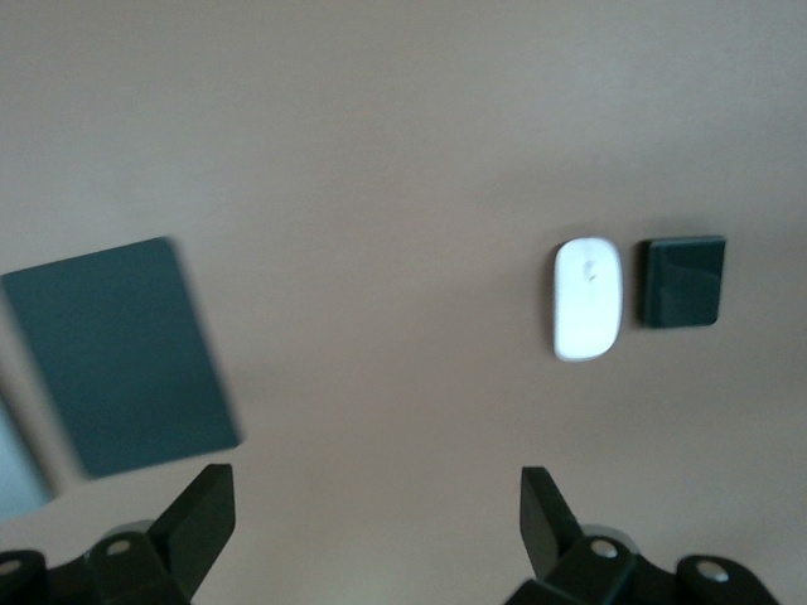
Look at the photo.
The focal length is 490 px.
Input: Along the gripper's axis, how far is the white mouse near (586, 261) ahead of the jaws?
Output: 26.9 cm.
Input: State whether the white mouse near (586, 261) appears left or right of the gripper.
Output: Right.
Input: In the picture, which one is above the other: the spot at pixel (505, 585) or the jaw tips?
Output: The jaw tips.
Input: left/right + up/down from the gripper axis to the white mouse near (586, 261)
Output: 16.6 cm to the right, then 7.9 cm up.
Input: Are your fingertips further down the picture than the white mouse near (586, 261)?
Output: Yes.
